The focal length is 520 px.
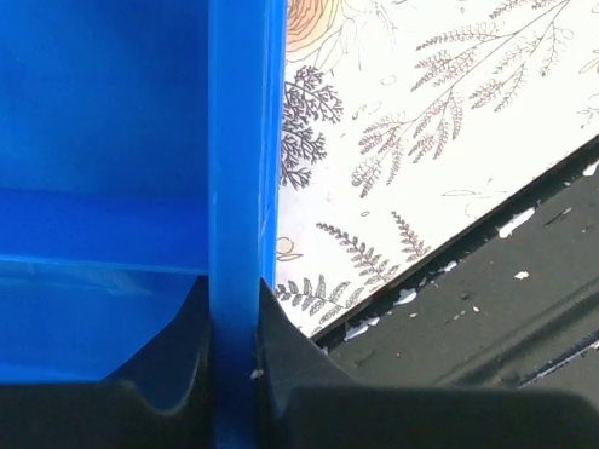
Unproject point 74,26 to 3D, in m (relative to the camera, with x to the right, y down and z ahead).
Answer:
(-0.077, -0.068, 0.169)

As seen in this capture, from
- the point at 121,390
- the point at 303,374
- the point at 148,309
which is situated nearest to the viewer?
the point at 121,390

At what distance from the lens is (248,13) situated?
87 mm

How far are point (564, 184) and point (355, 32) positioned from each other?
9.4 centimetres

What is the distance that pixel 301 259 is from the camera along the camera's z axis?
206 millimetres

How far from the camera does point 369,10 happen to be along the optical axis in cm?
17.6

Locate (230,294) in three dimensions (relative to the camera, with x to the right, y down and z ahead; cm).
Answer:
(-1.4, 1.4, 10.3)

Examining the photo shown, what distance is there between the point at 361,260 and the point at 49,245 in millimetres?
114

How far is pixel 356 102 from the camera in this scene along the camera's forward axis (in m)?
0.186

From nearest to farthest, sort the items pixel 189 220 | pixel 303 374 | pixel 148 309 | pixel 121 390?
pixel 121 390 → pixel 303 374 → pixel 189 220 → pixel 148 309

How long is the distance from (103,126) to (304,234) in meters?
0.085

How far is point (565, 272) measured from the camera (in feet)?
0.685

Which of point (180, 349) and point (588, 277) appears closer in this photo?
point (180, 349)

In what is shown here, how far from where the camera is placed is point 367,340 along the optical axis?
21.8cm

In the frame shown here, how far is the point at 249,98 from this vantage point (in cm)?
9.3

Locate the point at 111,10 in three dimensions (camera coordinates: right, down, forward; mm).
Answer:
(-63, -72, 167)

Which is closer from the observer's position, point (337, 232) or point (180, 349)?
point (180, 349)

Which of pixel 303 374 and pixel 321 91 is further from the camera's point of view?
pixel 321 91

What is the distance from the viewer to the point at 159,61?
0.173 metres

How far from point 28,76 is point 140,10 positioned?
0.048m

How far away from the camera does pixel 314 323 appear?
0.215 metres

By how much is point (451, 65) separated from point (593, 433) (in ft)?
0.544
